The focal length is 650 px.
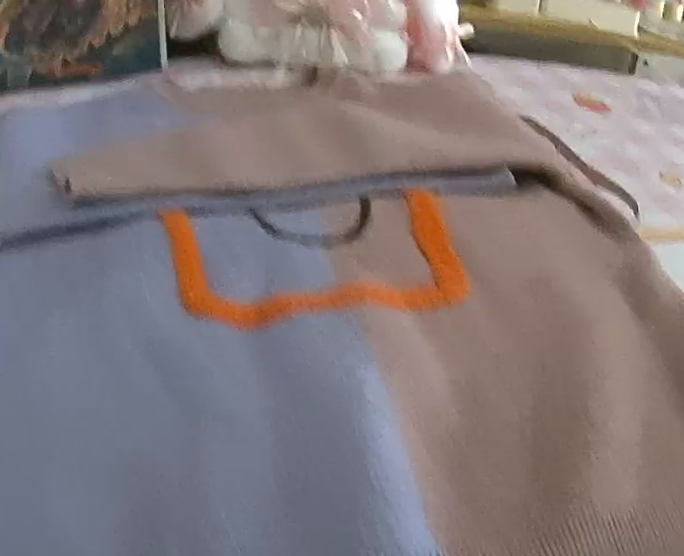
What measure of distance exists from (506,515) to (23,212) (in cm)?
27.8

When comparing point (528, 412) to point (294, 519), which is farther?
point (528, 412)

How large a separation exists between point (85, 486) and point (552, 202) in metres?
0.29

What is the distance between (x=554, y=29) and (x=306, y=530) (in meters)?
0.63

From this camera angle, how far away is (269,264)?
0.29m

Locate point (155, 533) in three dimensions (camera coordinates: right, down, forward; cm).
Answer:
(-5.8, 7.9, 18.5)

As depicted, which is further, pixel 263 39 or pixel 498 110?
pixel 263 39

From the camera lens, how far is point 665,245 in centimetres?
37.2

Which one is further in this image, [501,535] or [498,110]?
[498,110]

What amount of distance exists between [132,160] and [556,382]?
0.25m

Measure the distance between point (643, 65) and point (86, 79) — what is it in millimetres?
602

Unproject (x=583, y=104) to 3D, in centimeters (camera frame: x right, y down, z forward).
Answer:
(22.0, -16.7, 55.4)

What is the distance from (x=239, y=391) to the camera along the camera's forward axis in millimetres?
234

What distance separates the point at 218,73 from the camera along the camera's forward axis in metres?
0.52

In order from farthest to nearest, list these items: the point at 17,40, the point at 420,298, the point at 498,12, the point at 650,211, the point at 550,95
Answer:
1. the point at 498,12
2. the point at 550,95
3. the point at 17,40
4. the point at 650,211
5. the point at 420,298

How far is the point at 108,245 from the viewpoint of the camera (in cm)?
30.0

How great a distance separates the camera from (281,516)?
0.634 ft

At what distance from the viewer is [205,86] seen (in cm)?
50.3

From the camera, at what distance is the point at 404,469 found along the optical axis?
209 mm

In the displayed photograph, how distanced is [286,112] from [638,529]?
32.7cm

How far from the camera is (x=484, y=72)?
588 mm

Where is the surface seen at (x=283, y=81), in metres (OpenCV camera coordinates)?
(-0.044, -0.161, 0.507)

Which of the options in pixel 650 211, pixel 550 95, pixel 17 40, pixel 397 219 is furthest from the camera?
pixel 550 95
